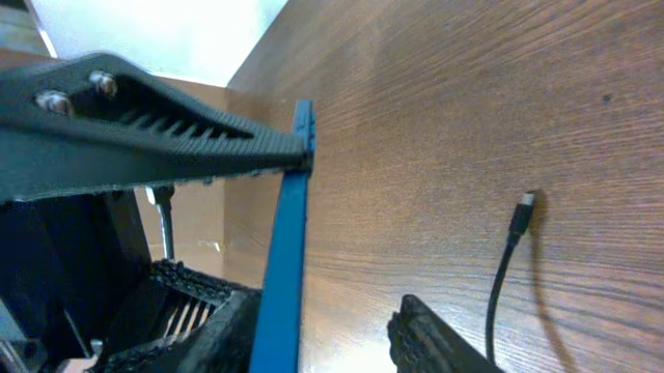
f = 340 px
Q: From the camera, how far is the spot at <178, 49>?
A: Approximately 0.70 meters
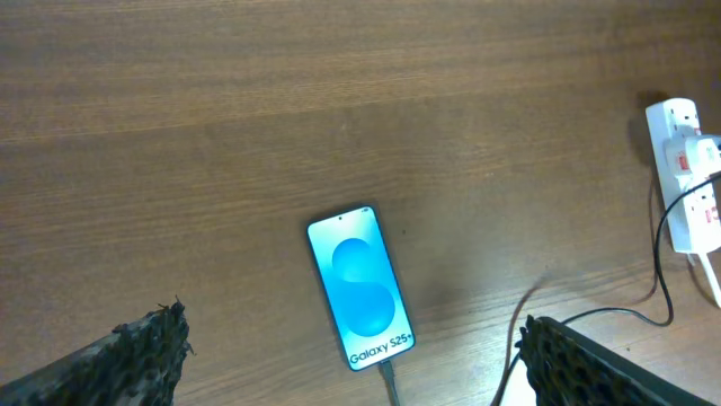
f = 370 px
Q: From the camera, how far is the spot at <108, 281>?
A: Approximately 0.33 meters
